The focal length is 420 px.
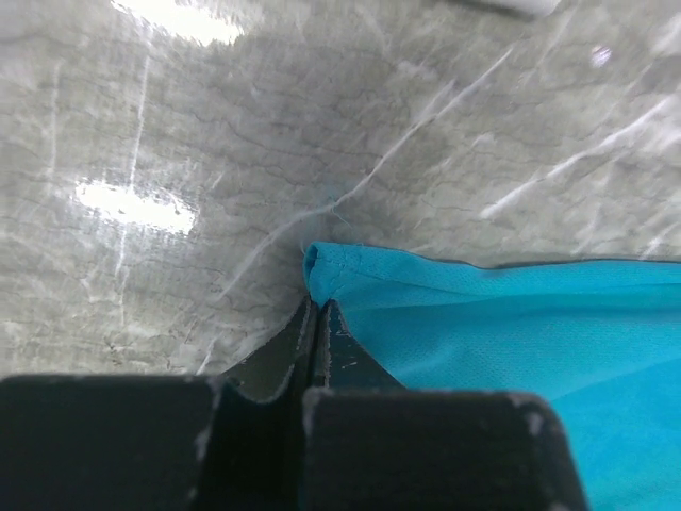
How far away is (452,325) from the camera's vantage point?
0.543 feet

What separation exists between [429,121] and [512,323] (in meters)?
0.088

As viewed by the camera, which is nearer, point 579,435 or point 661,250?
point 661,250

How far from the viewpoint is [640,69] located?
147 millimetres

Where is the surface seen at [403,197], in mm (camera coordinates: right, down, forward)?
(23, -22, 149)

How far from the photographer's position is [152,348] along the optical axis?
154mm

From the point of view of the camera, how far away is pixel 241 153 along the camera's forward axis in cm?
13.3

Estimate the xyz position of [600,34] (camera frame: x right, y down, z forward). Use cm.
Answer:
(8.9, -7.6, 14.0)

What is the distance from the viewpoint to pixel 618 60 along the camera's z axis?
0.474 feet

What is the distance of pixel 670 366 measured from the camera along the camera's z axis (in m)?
0.198

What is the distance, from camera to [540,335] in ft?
0.566

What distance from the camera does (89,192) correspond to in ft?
0.424

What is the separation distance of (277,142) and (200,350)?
8.3cm

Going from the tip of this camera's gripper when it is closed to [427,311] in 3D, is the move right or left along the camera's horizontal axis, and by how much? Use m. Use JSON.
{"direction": "right", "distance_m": 0.041}

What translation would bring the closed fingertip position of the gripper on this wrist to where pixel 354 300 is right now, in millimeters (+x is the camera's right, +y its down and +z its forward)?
(12, -2, 6)

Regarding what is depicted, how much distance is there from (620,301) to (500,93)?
10.9 centimetres

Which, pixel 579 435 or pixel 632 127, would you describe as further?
pixel 579 435

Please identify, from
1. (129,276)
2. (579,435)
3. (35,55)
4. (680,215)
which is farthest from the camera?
(579,435)

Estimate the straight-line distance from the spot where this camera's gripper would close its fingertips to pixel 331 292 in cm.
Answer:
0.7

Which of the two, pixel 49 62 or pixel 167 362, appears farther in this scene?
pixel 167 362

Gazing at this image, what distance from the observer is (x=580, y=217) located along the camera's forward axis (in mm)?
167

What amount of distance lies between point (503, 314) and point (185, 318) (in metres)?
0.124

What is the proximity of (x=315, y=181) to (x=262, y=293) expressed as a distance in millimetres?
45

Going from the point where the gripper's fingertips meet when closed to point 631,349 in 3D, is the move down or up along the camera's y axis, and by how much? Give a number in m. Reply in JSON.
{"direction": "down", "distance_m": 0.023}

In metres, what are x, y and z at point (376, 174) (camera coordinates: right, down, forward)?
(0.013, -0.029, 0.144)

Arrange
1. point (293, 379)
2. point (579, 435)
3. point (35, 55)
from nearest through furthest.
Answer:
point (293, 379) → point (35, 55) → point (579, 435)

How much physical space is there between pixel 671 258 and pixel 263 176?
18.2cm
